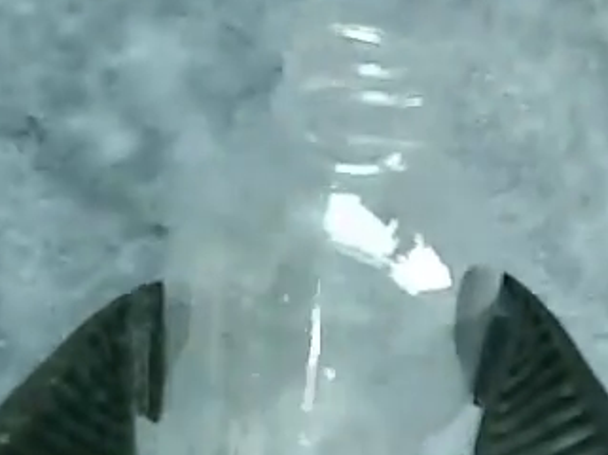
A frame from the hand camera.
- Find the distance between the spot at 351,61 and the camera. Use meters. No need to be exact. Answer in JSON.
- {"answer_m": 0.14}
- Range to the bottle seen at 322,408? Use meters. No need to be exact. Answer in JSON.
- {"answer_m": 0.14}
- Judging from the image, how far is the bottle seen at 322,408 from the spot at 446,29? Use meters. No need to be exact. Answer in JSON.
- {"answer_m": 0.07}
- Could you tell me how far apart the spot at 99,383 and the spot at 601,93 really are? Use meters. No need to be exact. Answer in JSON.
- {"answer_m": 0.09}
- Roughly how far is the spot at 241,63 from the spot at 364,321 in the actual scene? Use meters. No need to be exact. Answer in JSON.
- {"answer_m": 0.05}
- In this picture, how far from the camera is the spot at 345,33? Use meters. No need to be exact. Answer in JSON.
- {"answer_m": 0.14}
